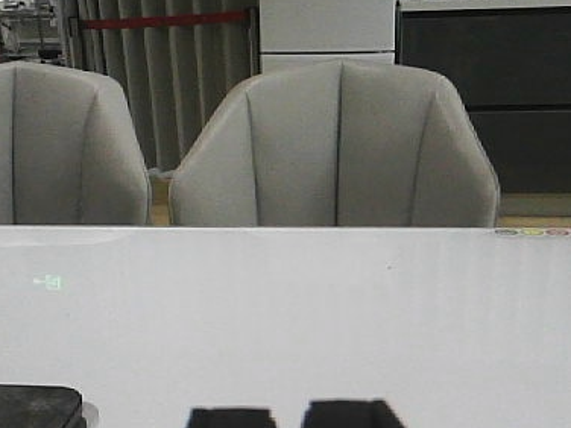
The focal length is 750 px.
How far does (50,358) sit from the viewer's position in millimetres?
588

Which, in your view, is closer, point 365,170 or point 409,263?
point 409,263

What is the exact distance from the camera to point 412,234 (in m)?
0.864

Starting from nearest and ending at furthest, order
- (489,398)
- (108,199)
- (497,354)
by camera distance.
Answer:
(489,398), (497,354), (108,199)

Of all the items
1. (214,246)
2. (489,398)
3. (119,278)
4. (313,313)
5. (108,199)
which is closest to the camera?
(489,398)

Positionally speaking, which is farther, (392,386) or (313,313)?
(313,313)

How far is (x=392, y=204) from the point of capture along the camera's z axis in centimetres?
114.6

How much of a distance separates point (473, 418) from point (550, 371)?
3.70 inches

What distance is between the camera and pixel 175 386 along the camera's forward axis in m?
0.541

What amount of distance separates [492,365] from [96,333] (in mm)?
325

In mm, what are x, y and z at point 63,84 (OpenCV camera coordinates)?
(-359, -209, 1217)

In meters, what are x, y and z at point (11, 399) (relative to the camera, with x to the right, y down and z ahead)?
(-0.169, 0.114, 0.454)

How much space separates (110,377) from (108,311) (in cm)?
12.3

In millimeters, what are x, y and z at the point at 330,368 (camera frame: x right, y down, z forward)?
(34, 118, 565)

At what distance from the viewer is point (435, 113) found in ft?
3.654

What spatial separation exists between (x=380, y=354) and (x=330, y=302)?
106 millimetres

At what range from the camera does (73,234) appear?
2.942 ft

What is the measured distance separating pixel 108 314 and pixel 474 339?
318 millimetres

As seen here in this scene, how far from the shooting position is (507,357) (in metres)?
0.576

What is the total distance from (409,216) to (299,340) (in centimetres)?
56.1

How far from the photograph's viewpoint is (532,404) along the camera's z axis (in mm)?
510

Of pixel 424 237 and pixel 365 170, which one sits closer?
pixel 424 237

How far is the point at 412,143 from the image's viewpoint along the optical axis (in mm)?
1132
